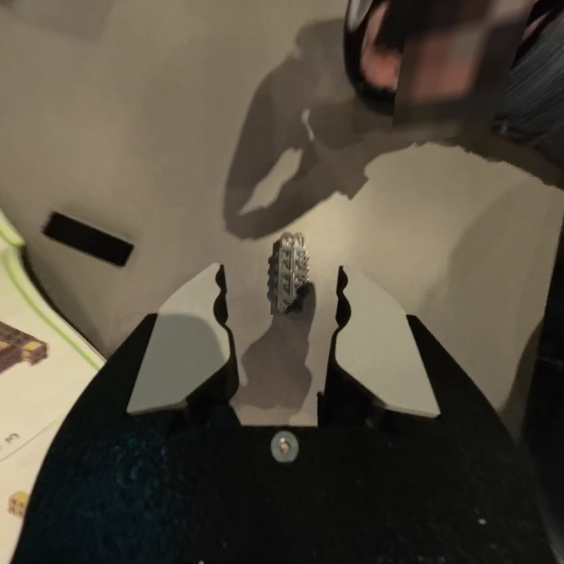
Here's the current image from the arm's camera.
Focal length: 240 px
Give me the direct distance from the spot at pixel (518, 270) to the spot at pixel (285, 364). I need it in cm. 21.3
Guess how far the spot at pixel (166, 98) is from the lens. I need it in cm. 16.6
For this photo, is the spot at pixel (336, 342) or the spot at pixel (285, 364) closer to the camera? spot at pixel (336, 342)
The spot at pixel (505, 171) vs the spot at pixel (153, 172): how much deeper into the scene is the first, in cm? 4.0
Please tell me the depth of the spot at pixel (358, 61) as seen from the camera. I need it in cm. 16.7
How far is the spot at pixel (336, 342) located from the spot at pixel (153, 172), in cm? 16.7
Along the viewing direction, how far away is the spot at pixel (518, 270), in cm? 20.2
